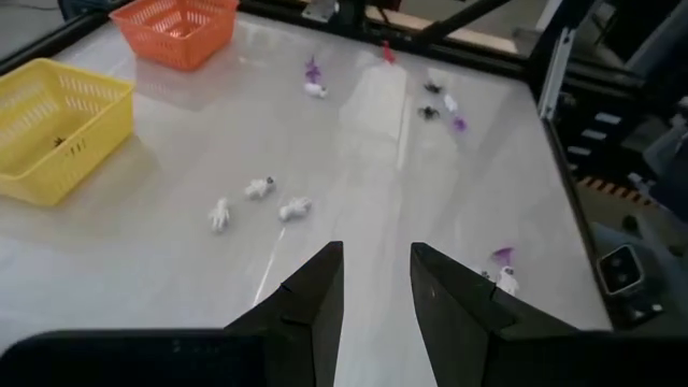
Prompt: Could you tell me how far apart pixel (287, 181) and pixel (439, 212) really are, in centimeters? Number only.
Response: 17.6

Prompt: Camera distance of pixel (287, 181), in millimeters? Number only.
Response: 392

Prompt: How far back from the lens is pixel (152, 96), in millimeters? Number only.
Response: 449

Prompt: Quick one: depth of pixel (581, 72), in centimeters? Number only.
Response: 67.0

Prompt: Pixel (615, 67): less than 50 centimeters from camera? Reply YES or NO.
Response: NO

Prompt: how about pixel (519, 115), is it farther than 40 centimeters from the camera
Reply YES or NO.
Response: YES

